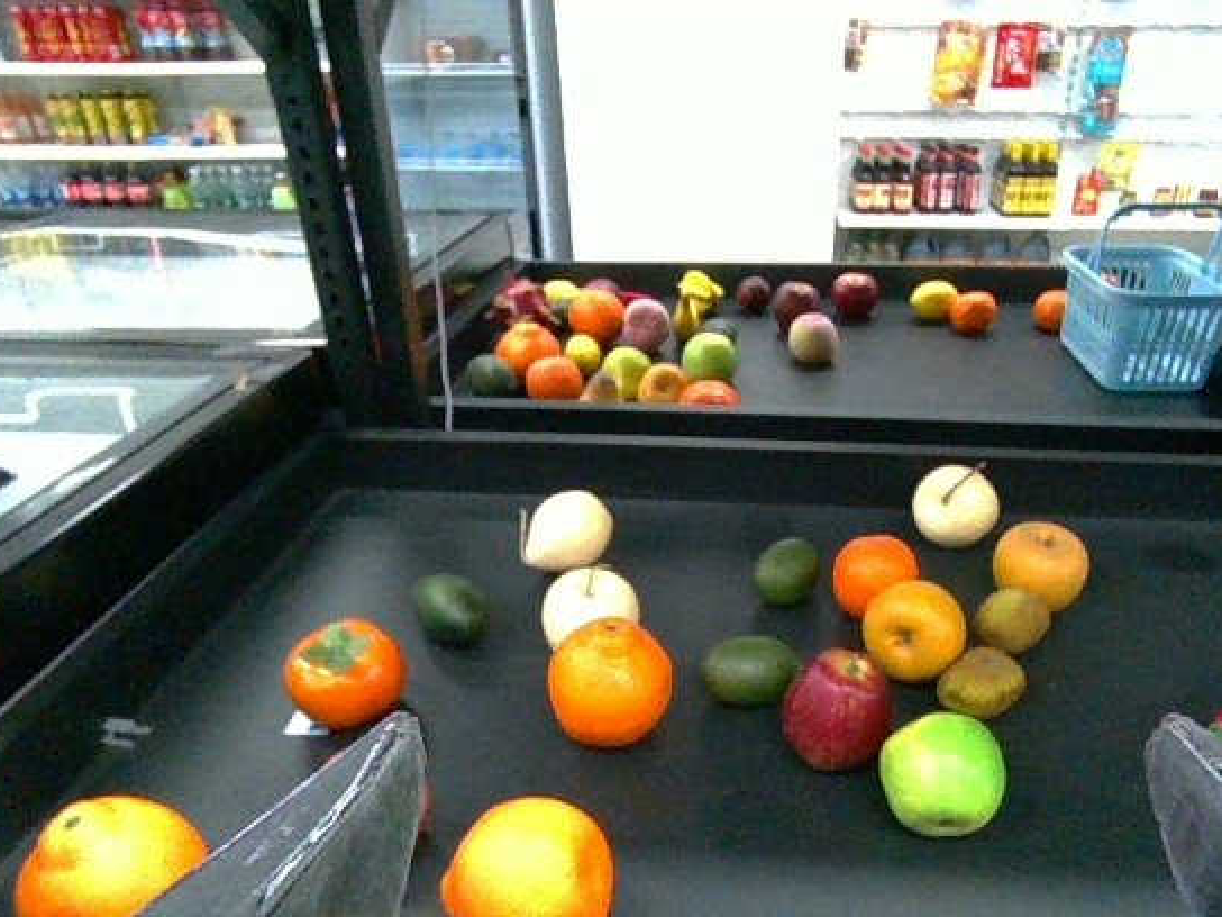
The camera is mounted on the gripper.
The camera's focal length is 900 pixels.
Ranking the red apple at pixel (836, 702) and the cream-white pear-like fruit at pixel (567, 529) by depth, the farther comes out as the cream-white pear-like fruit.
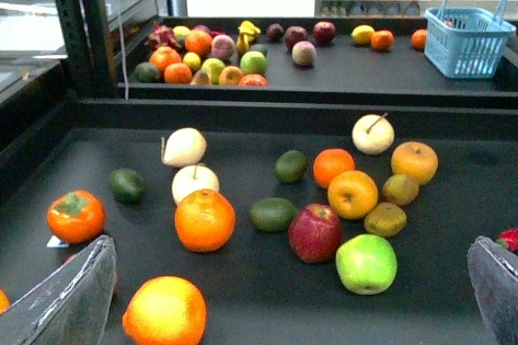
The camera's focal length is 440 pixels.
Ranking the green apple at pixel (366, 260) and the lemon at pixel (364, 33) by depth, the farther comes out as the lemon.
